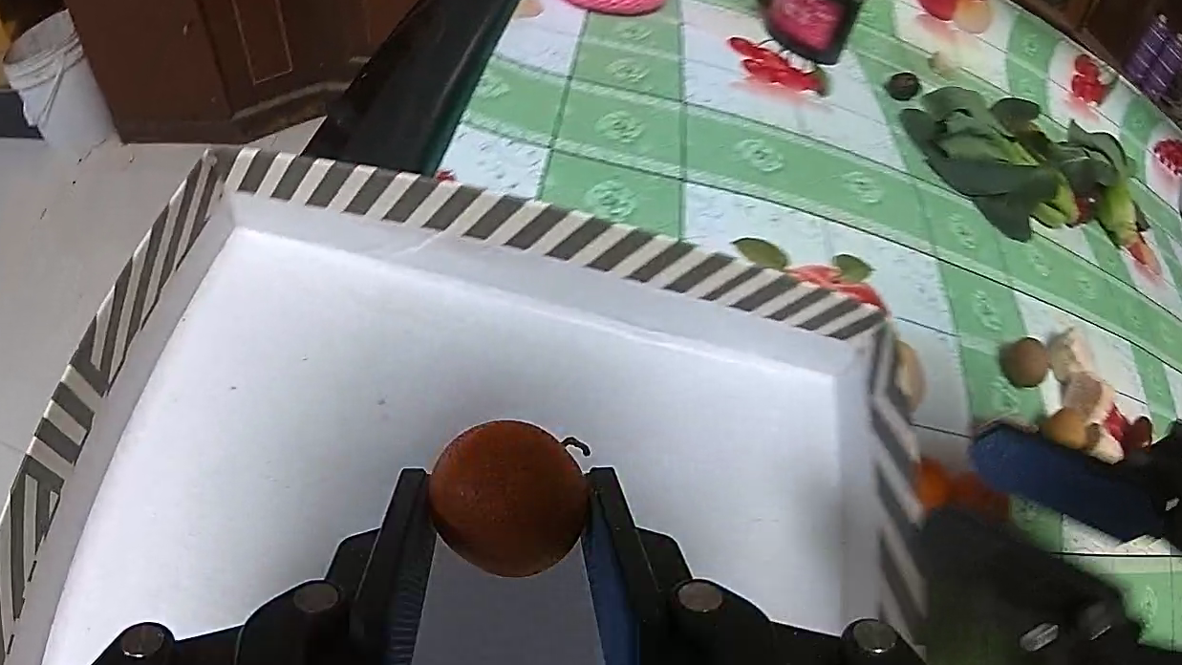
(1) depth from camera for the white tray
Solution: 161 millimetres or so.
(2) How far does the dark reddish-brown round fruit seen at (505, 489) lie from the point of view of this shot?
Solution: Somewhere near 103 millimetres.
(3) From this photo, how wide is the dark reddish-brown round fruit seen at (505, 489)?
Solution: Best guess: 30 millimetres.
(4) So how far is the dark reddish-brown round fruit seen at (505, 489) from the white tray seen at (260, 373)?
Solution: About 94 millimetres, straight-line.
